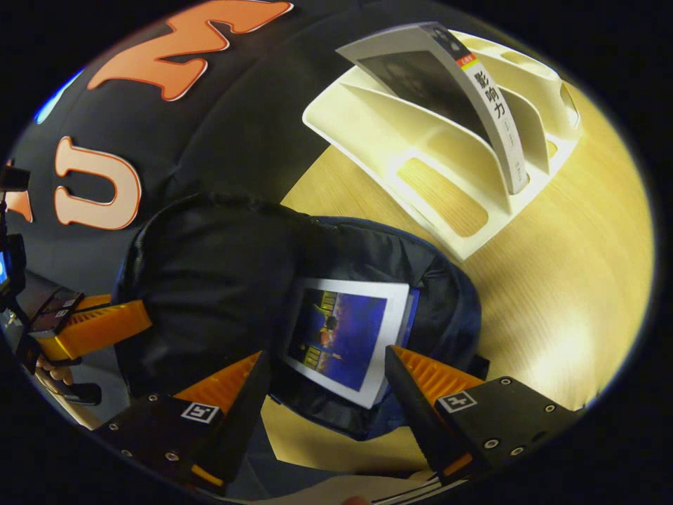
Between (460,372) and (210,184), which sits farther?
(210,184)

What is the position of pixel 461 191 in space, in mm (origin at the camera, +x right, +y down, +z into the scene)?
(164, -89, 252)

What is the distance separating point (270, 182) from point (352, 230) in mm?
336

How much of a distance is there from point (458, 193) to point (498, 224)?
73mm

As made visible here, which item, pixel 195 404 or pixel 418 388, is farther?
pixel 418 388

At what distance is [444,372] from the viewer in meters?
0.09

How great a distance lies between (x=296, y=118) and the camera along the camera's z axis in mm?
391

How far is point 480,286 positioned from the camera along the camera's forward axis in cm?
20.8

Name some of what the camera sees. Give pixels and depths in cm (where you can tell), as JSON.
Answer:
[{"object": "grey book", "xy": [462, 84]}, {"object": "bookshelf", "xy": [427, 175], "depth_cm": 29.5}, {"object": "blue book", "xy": [346, 337]}]

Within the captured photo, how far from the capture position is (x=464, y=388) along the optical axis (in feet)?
0.24

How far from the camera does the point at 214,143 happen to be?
0.36 meters

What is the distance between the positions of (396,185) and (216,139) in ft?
1.18

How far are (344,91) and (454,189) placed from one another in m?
0.20

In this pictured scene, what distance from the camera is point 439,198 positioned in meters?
0.27

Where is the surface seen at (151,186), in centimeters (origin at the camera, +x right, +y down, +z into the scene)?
(-40.1, -17.3, 35.2)

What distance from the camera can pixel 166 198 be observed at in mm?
397

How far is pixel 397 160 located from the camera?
0.33 meters

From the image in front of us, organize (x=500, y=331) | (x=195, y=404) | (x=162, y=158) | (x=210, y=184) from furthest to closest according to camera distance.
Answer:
1. (x=210, y=184)
2. (x=162, y=158)
3. (x=500, y=331)
4. (x=195, y=404)
